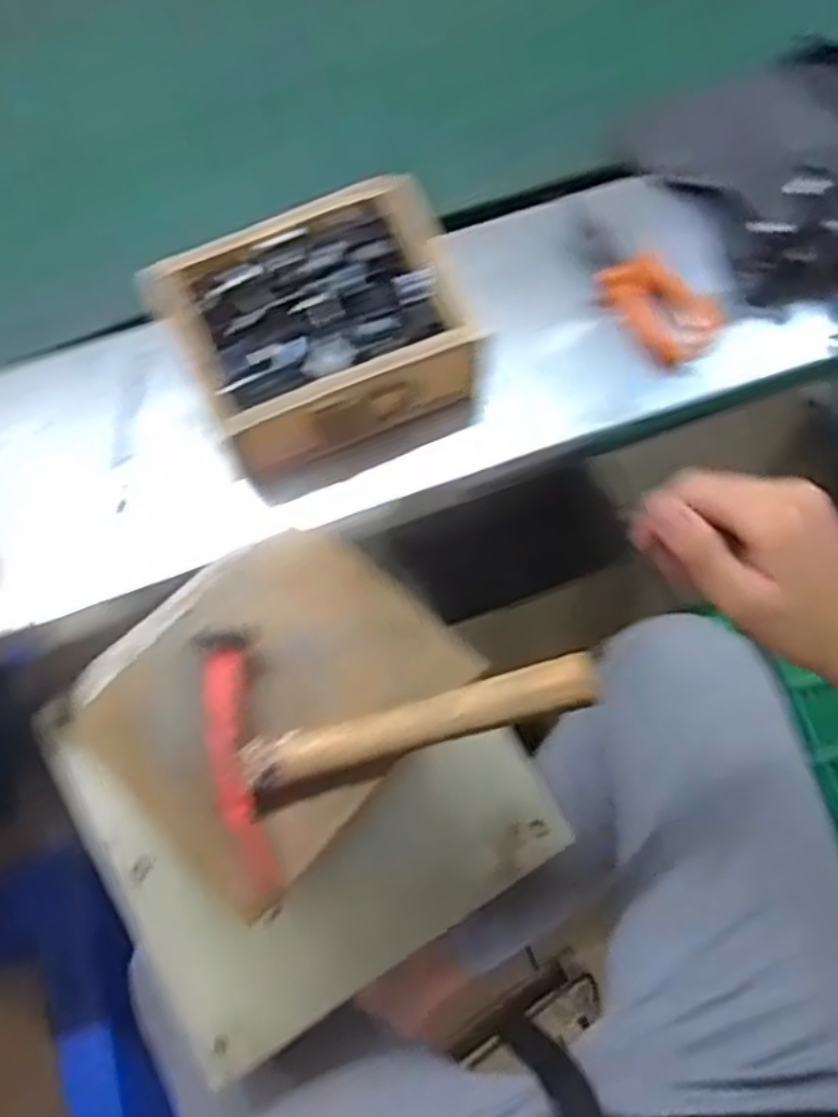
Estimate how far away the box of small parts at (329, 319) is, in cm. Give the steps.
Edges: (200, 391), (459, 287)
Physical size parallel to the image plane: about 19.1 cm
Size in pixels = sqrt((459 - 200)^2 + (391 - 287)^2) = 279 px
Focal length: about 860 px
Distance = focal length * physical size / size in pixels = 860 * 19.1 / 279 = 58.9 cm
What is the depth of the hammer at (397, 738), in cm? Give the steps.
Edges: (201, 672), (597, 695)
Physical size parallel to the image plane: about 21.2 cm
Size in pixels = sqrt((597 - 201)^2 + (695 - 672)^2) = 397 px
Distance = focal length * physical size / size in pixels = 860 * 21.2 / 397 = 45.9 cm
